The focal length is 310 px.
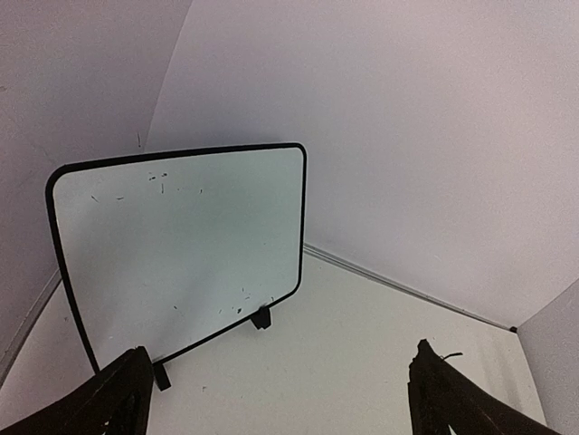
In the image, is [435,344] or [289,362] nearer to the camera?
[289,362]

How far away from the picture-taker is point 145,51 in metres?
0.332

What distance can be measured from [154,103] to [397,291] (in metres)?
0.592

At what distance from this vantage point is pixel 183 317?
29.5cm

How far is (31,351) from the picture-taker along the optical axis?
0.756 ft

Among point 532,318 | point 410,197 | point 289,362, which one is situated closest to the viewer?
point 289,362

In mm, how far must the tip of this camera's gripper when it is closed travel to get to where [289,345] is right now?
334

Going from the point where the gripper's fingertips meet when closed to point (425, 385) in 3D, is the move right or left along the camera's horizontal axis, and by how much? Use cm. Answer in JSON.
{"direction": "right", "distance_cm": 4.7}

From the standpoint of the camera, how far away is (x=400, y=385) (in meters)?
0.422

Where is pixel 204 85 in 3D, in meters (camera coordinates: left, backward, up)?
(0.122, -0.447, 0.198)

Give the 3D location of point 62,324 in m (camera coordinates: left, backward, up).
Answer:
(0.248, -0.272, -0.128)

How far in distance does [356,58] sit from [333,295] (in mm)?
382

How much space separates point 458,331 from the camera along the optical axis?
59.6cm

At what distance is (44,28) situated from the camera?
0.146m

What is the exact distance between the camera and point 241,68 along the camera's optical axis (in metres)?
0.427

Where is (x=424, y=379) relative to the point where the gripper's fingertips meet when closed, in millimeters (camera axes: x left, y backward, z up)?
(-47, 10, -3)

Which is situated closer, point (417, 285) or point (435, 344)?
point (435, 344)

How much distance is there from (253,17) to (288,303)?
0.426 meters

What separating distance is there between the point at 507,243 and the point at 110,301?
0.733 meters

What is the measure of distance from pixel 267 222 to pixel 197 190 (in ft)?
0.360

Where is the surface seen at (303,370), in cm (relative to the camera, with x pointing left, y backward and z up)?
(-2.9, -37.9, -21.4)

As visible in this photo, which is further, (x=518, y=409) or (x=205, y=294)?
(x=518, y=409)

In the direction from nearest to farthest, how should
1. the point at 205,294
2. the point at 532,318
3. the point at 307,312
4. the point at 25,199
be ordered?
the point at 25,199 → the point at 205,294 → the point at 307,312 → the point at 532,318

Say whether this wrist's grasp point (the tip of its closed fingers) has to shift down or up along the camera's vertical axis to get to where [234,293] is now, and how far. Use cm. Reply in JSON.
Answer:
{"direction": "down", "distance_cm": 4.3}

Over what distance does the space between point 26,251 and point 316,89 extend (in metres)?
0.434

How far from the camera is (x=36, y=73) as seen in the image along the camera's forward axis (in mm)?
164

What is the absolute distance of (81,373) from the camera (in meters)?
0.247
